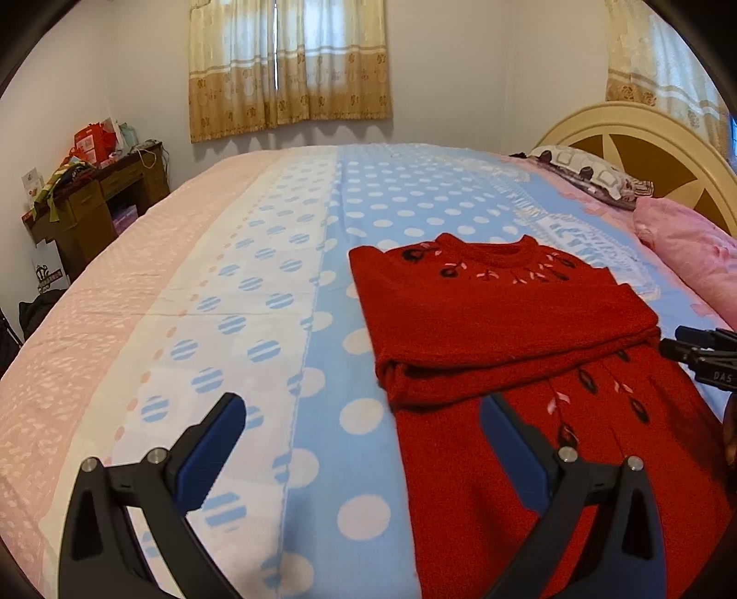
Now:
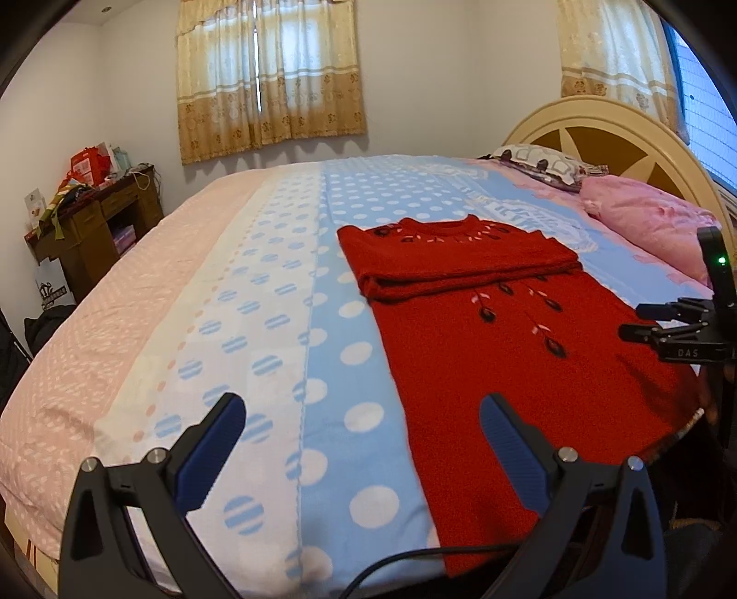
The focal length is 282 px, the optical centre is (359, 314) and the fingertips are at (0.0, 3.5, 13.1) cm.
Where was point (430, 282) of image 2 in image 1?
[487, 370]
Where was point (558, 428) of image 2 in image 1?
out of view
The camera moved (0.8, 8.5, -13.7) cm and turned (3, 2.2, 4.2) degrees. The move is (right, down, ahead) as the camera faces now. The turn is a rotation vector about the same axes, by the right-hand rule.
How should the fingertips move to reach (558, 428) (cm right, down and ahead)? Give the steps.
In image 1: out of view, so can't triangulate
Depth by eye ≈ 16.5 cm
Right of the camera ≈ 15.3 cm
Down from the camera ≈ 8.8 cm
Offset = (right, down, depth) − fingertips = (15.3, 8.8, 16.5) − (0.0, 3.5, 13.1) = (15.3, 5.3, 3.4) cm
Would closing now pinch that exact spot? no
